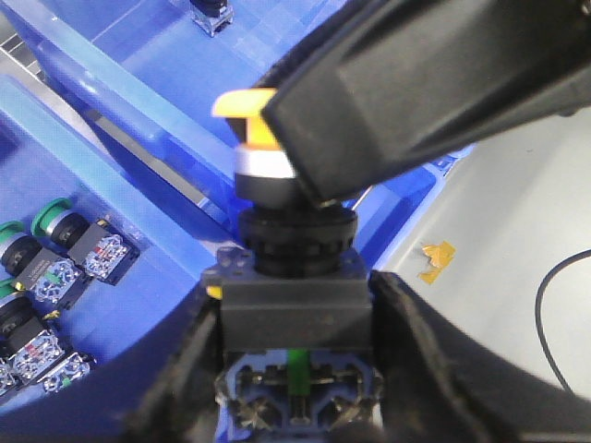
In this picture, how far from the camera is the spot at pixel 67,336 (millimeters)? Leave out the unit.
361

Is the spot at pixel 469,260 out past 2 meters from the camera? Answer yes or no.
No.

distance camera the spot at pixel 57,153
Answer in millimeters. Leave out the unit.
242

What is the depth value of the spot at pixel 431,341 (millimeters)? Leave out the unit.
84

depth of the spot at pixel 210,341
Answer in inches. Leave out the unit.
3.9

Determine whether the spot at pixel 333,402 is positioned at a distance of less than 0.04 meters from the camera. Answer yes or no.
No.

